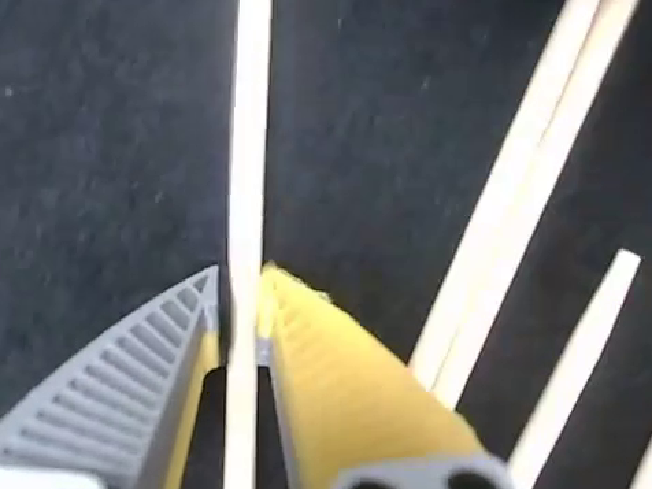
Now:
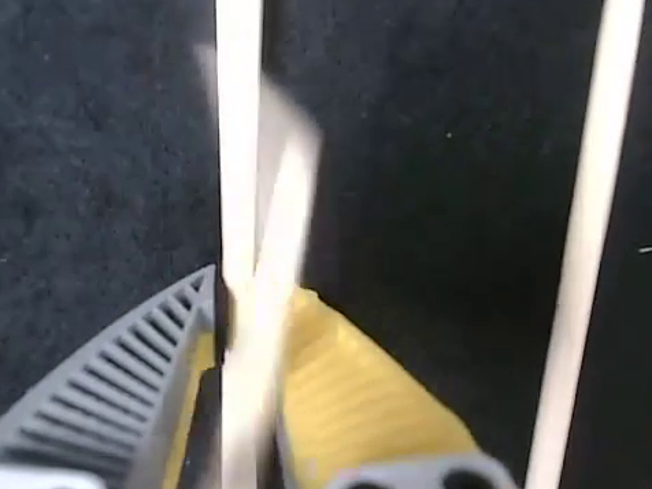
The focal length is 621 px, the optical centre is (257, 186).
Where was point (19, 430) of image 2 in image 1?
on the gripper
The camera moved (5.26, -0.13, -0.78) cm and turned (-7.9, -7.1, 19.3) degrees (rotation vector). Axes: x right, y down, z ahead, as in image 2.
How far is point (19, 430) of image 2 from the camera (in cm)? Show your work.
Same point in image 1: it moves with the camera, so can't triangulate
Depth by eye ≈ 8.6 cm
